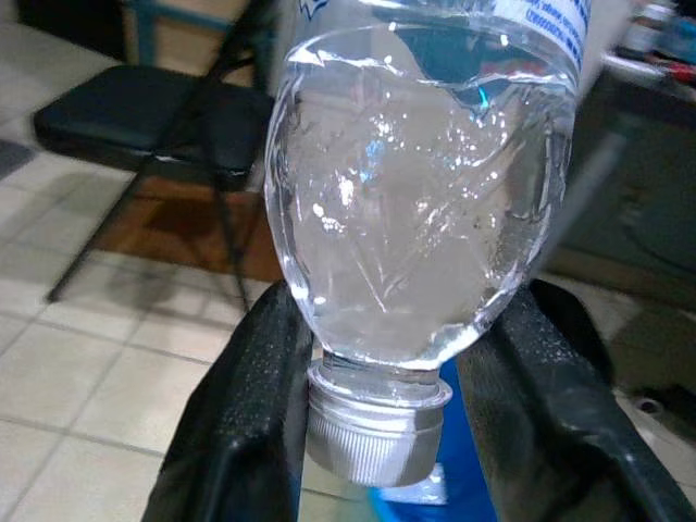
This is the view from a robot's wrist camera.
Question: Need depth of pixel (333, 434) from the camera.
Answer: About 7.7 cm.

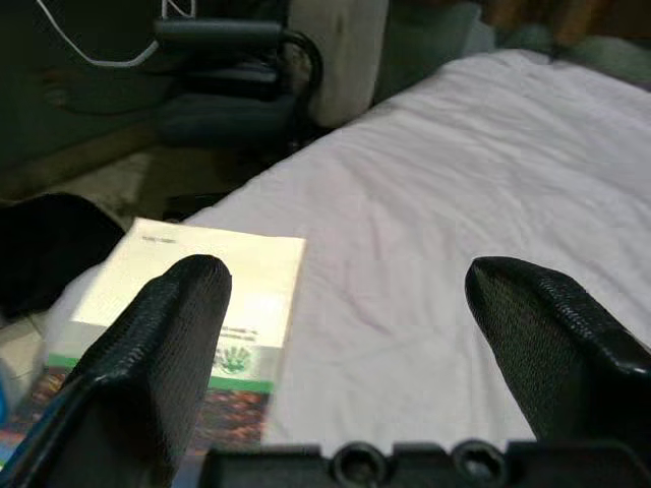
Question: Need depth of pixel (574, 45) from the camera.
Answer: About 80.5 cm.

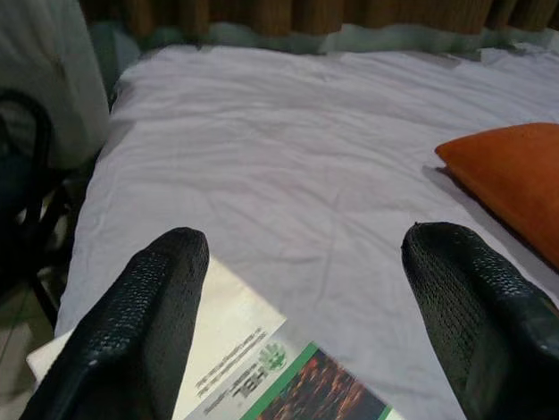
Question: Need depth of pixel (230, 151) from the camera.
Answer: About 63.5 cm.

